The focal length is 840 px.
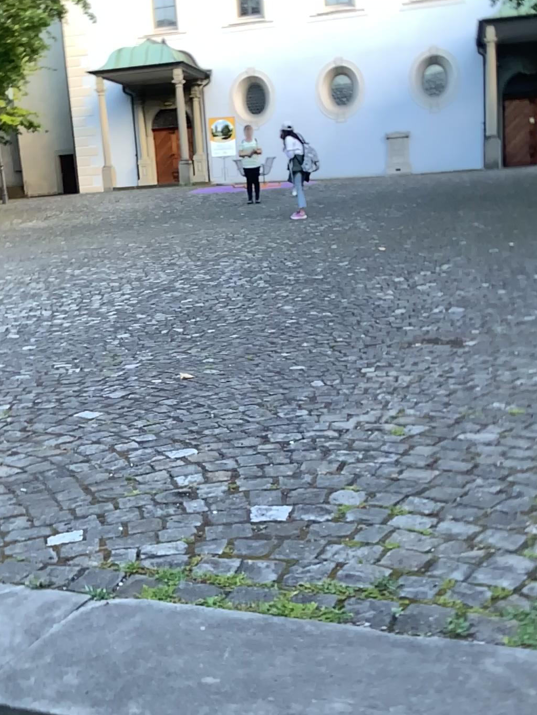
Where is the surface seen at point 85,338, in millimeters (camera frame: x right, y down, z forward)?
(-1071, -112, 4882)

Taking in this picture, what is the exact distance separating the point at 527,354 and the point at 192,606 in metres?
2.55

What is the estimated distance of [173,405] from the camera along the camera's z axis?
325 centimetres

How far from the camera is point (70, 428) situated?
3.00 metres

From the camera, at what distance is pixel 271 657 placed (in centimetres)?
133

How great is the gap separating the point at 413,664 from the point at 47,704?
0.55 metres

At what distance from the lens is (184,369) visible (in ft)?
12.9

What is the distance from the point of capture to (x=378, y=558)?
1.69m

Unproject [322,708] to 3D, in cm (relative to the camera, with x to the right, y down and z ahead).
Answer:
(8, 49, 118)

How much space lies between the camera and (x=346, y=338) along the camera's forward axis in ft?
14.5

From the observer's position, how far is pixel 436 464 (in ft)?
7.54

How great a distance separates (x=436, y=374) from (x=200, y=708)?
247 centimetres

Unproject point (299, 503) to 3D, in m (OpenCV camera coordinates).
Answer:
(0.07, 0.36, 2.06)

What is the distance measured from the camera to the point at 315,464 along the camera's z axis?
2.38 m

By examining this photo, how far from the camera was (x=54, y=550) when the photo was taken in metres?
1.86
